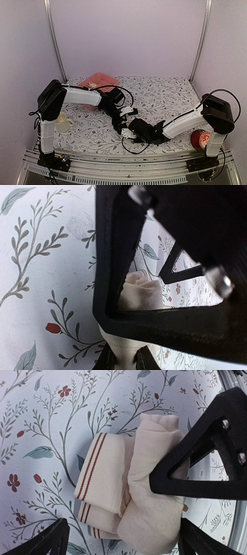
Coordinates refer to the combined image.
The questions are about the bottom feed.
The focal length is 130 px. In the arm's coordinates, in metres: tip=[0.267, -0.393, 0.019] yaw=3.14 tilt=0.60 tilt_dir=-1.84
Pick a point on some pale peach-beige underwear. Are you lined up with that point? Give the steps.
Pale peach-beige underwear: pixel (153, 520)
Where the gripper would land if it went straight down: (122, 526)
Gap right in the picture ~ 0.016 m
Gap up in the picture ~ 0.011 m
Picture right, in the arm's axes = (cos(yaw), sin(yaw)) = (cos(3.14), sin(3.14)) = (-1.000, 0.002)
Picture up, in the arm's axes = (-sin(yaw), cos(yaw)) = (-0.002, -1.000)
Move = gap right * picture right + gap up * picture up = 0.016 * (-1.000, 0.002) + 0.011 * (-0.002, -1.000) = (-0.016, -0.011) m
Target = tip + move = (0.267, -0.393) + (-0.016, -0.011) = (0.251, -0.404) m
Distance to move = sqrt((-0.016)**2 + (-0.011)**2) = 0.019 m
Lined up (within 0.02 m)? 0.019 < 0.02, so yes
